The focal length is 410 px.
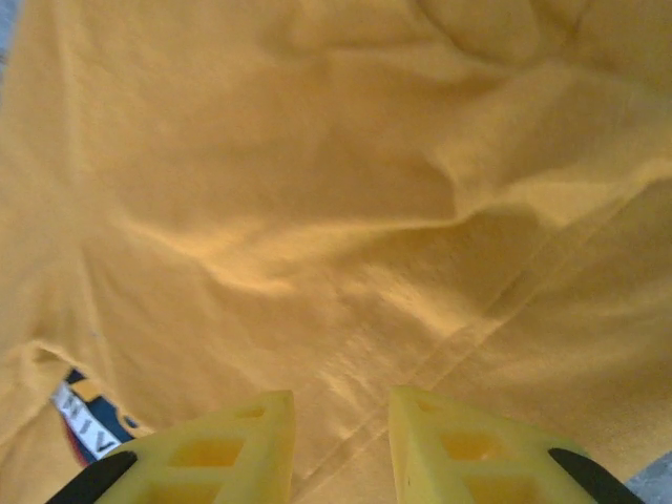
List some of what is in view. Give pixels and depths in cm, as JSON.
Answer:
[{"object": "cloth", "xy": [316, 158], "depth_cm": 13.1}]

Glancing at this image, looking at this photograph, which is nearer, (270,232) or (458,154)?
(458,154)

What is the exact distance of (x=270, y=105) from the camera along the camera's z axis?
5.38 inches

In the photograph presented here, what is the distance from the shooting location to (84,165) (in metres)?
0.17

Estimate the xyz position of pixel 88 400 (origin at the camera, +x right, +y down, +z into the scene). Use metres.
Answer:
(-0.118, 0.070, 0.193)

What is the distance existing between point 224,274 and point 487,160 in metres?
0.09

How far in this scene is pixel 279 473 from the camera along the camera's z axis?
73 mm

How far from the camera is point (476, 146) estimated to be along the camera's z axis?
4.38 inches

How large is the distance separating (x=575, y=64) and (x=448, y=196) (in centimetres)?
4.4

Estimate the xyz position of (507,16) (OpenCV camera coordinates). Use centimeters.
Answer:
(4.4, -6.1, 10.5)

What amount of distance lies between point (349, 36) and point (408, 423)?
0.11 metres

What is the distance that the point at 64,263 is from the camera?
0.19 metres

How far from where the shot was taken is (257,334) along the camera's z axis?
0.474 feet

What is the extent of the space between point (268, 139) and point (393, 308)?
0.07m

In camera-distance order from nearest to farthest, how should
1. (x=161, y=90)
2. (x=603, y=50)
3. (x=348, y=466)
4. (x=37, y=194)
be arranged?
1. (x=603, y=50)
2. (x=348, y=466)
3. (x=161, y=90)
4. (x=37, y=194)

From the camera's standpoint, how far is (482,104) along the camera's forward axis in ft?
0.36

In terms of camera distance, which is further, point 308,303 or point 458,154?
point 308,303

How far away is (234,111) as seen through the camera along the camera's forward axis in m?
0.14
